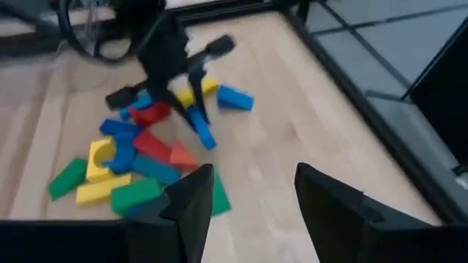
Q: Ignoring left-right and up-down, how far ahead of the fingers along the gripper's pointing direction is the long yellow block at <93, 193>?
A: About 17 centimeters along the axis.
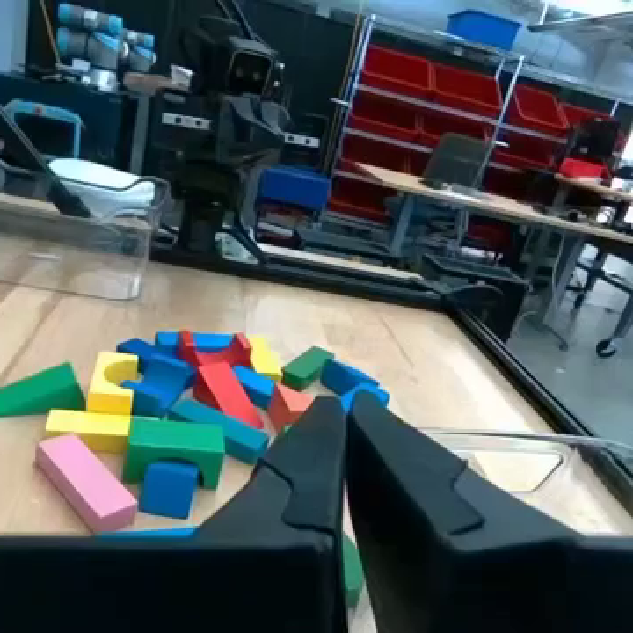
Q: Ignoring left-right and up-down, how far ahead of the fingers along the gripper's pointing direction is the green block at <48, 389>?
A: About 26 centimeters along the axis.
